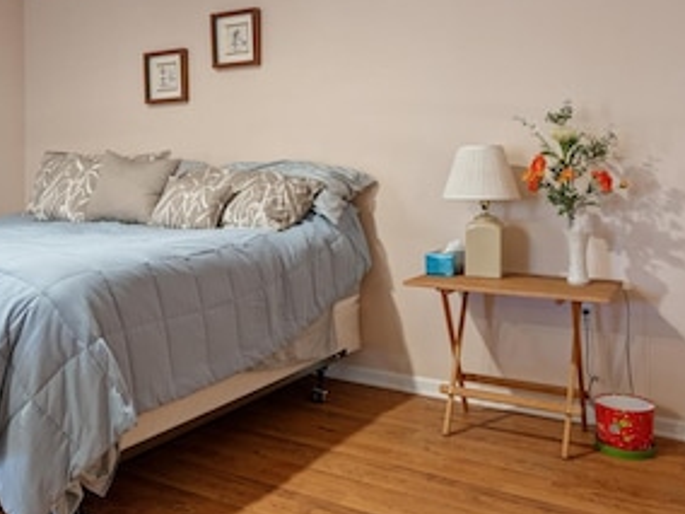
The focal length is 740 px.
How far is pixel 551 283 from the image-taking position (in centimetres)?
303

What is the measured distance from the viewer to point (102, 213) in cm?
360

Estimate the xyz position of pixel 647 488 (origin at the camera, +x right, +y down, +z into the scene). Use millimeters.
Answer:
(979, 737, 2636)

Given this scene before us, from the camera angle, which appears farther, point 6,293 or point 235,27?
point 235,27

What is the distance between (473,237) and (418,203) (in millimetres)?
452

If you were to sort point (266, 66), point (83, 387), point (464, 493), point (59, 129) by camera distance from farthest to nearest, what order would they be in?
1. point (59, 129)
2. point (266, 66)
3. point (464, 493)
4. point (83, 387)

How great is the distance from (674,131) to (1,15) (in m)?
3.94

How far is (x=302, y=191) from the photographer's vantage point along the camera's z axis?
130 inches

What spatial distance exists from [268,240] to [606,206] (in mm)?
1366

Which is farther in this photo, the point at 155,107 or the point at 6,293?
the point at 155,107

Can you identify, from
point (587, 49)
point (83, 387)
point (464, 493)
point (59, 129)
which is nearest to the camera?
point (83, 387)

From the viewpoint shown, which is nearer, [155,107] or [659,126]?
[659,126]

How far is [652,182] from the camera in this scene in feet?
9.94

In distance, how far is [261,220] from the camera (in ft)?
10.5

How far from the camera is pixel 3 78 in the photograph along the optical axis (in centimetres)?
455

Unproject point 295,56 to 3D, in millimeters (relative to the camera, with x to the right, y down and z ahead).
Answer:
(-249, -1038, 3734)

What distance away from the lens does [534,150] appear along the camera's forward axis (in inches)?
127

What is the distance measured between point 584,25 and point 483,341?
1.41 m

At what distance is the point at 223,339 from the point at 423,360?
128cm

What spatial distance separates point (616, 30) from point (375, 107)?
110 cm

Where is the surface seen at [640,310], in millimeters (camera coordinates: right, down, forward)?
(1161, 191, 3111)

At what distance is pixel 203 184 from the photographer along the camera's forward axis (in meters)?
3.43

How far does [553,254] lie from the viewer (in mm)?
3222
